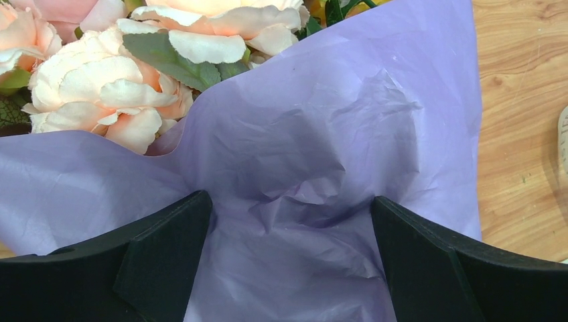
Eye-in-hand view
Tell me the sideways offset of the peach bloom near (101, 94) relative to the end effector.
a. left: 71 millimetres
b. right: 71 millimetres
a

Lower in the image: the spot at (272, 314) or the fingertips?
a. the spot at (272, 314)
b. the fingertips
a

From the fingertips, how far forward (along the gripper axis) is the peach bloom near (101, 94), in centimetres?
0.8 centimetres

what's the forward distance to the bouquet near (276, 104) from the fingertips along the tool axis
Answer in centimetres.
0.8 centimetres

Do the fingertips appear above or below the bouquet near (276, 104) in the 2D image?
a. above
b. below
b

